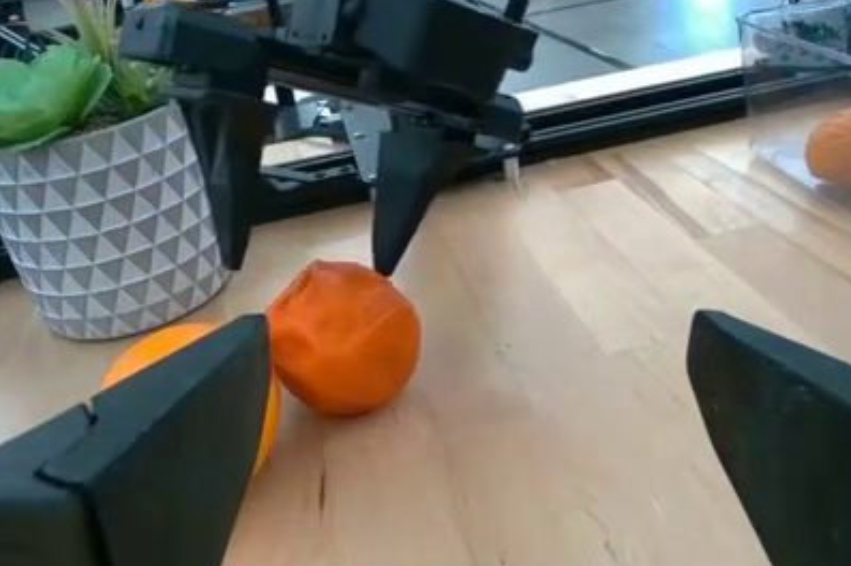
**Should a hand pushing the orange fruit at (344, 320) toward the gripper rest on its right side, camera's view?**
no

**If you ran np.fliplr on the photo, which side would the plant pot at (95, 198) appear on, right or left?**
right

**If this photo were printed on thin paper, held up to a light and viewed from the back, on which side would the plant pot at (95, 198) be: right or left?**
right

